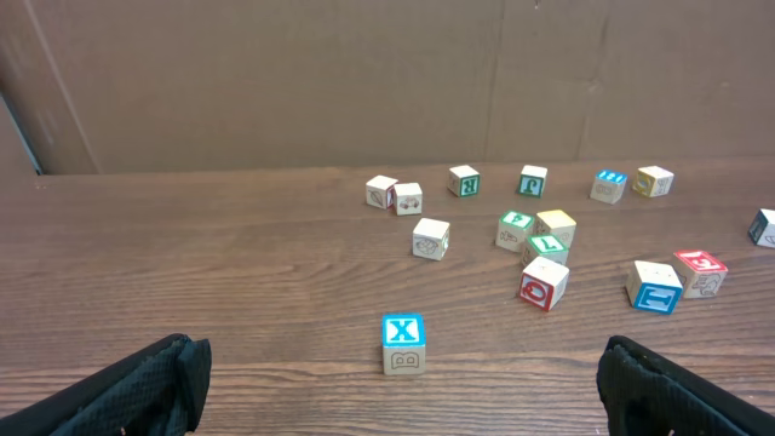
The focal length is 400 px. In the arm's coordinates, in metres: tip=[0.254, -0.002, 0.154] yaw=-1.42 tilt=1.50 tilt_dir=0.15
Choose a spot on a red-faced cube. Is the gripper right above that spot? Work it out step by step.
Red-faced cube: pixel (700, 271)
Going straight down, the gripper lands: below the image
Gap right in the image ≈ 0.264 m
Gap up in the image ≈ 0.199 m
Image right, in the arm's axes = (cos(yaw), sin(yaw)) = (cos(-1.42), sin(-1.42)) = (0.150, -0.989)
Image up, in the arm's axes = (-sin(yaw), cos(yaw)) = (0.989, 0.150)
Move = gap right · image right + gap up · image up = 0.264 · (0.150, -0.989) + 0.199 · (0.989, 0.150) = (0.236, -0.231) m
New position = tip + move = (0.254, -0.002) + (0.236, -0.231) = (0.490, -0.233) m
Distance to move = √(0.236² + (-0.231)²) = 0.330 m
Lined up (within 0.02 m)? 0.330 ≥ 0.02, so no
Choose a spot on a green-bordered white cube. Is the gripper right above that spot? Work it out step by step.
Green-bordered white cube: pixel (515, 223)
Going straight down, the gripper lands: below the image
Gap right in the image ≈ 0.126 m
Gap up in the image ≈ 0.277 m
Image right, in the arm's axes = (cos(yaw), sin(yaw)) = (cos(-1.42), sin(-1.42)) = (0.150, -0.989)
Image up, in the arm's axes = (-sin(yaw), cos(yaw)) = (0.989, 0.150)
Move = gap right · image right + gap up · image up = 0.126 · (0.150, -0.989) + 0.277 · (0.989, 0.150) = (0.293, -0.083) m
New position = tip + move = (0.254, -0.002) + (0.293, -0.083) = (0.547, -0.085) m
Distance to move = √(0.293² + (-0.083)²) = 0.305 m
Lined up (within 0.02 m)? 0.305 ≥ 0.02, so no
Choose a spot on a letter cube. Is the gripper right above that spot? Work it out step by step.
Letter cube: pixel (402, 326)
Going straight down, the gripper lands: below the image
Gap right in the image ≈ 0.009 m
Gap up in the image ≈ 0.138 m
Image right, in the arm's axes = (cos(yaw), sin(yaw)) = (cos(-1.42), sin(-1.42)) = (0.150, -0.989)
Image up, in the arm's axes = (-sin(yaw), cos(yaw)) = (0.989, 0.150)
Move = gap right · image right + gap up · image up = 0.009 · (0.150, -0.989) + 0.138 · (0.989, 0.150) = (0.138, 0.012) m
New position = tip + move = (0.254, -0.002) + (0.138, 0.012) = (0.392, 0.010) m
Distance to move = √(0.138² + 0.012²) = 0.139 m
Lined up (within 0.02 m)? 0.139 ≥ 0.02, so no
